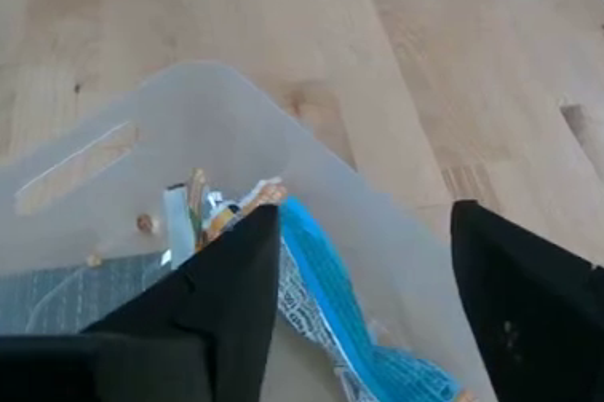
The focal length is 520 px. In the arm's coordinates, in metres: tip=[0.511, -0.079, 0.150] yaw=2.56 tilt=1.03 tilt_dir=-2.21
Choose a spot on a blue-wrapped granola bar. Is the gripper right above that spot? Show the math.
Blue-wrapped granola bar: at (334, 313)
Spot straight below the gripper: (307, 382)
Gap right in the picture: about 0.007 m
Gap up in the picture: about 0.017 m
Picture right, in the arm's axes = (cos(yaw), sin(yaw)) = (cos(2.56), sin(2.56)) = (-0.836, 0.549)
Picture up, in the arm's axes = (-sin(yaw), cos(yaw)) = (-0.549, -0.836)
Move = gap right * picture right + gap up * picture up = 0.007 * (-0.836, 0.549) + 0.017 * (-0.549, -0.836) = (-0.015, -0.010) m
Target = tip + move = (0.511, -0.079) + (-0.015, -0.010) = (0.496, -0.089) m
Distance to move = sqrt((-0.015)^2 + (-0.010)^2) = 0.018 m
Lined up (within 0.02 m)? 0.018 < 0.02, so yes
